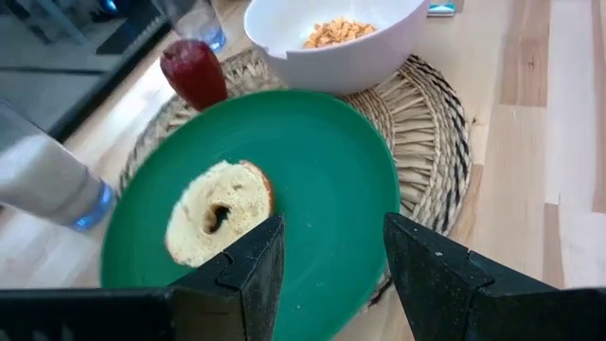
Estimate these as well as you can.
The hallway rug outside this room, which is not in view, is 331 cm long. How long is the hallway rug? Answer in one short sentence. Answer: The hallway rug is 331 cm long.
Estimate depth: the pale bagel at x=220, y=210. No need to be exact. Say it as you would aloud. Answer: eleven inches
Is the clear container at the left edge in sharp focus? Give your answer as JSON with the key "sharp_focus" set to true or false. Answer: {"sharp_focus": false}
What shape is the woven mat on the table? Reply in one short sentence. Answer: The woven mat is round.
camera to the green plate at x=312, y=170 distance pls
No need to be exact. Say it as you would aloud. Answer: eleven inches
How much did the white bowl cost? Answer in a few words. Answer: Can't tell from the photo.
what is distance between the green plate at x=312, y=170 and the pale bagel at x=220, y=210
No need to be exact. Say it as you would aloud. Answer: four inches
